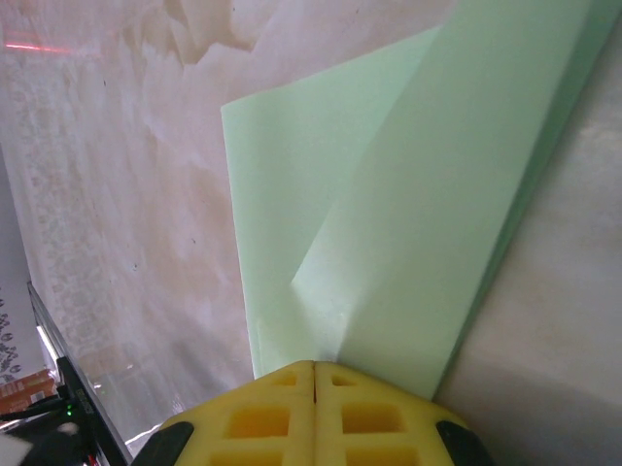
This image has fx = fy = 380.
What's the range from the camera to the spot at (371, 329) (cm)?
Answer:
7.8 centimetres
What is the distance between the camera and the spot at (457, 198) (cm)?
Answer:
6.0 centimetres
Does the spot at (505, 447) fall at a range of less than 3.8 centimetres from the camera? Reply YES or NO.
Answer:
NO
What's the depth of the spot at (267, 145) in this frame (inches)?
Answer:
3.6 inches
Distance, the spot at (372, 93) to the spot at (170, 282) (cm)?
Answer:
12.0 centimetres
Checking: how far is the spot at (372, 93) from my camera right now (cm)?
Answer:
6.8 centimetres
